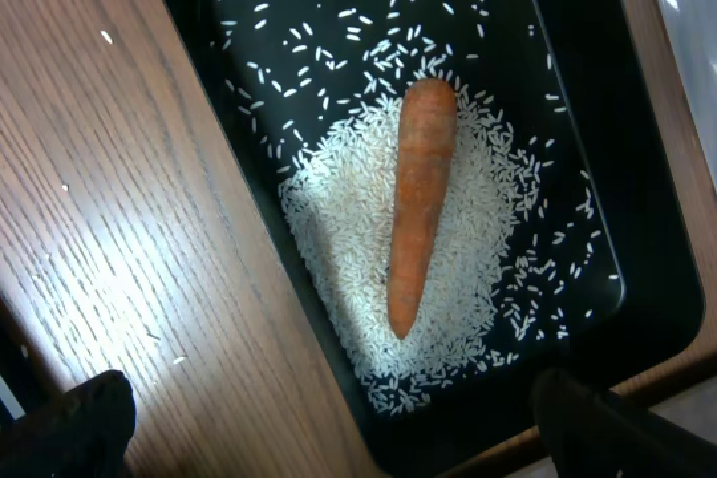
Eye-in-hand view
(1) Estimate the physical length of the carrot from the picture. (in mm)
Solution: Lengthwise, the carrot comes in at around 123 millimeters.
(2) Could you tell me the width of the carrot (mm)?
Solution: The carrot is approximately 22 millimeters in width.
(3) How far is the shallow black tray at 644,327 away from the carrot at 429,112 (mm)?
Solution: The shallow black tray at 644,327 and the carrot at 429,112 are 175 millimeters apart.
